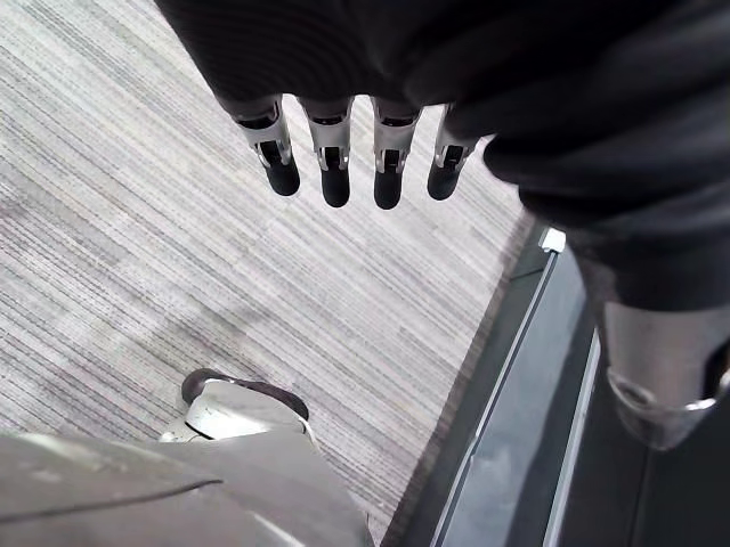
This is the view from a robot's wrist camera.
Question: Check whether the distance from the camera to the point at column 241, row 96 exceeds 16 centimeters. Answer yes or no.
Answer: No

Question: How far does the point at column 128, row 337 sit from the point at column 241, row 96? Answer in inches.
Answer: 20.8

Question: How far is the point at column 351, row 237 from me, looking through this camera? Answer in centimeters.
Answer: 64.2

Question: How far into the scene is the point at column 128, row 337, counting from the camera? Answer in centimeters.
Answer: 49.0

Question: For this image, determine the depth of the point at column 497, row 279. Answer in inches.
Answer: 28.3

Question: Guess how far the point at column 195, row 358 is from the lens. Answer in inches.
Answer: 20.2

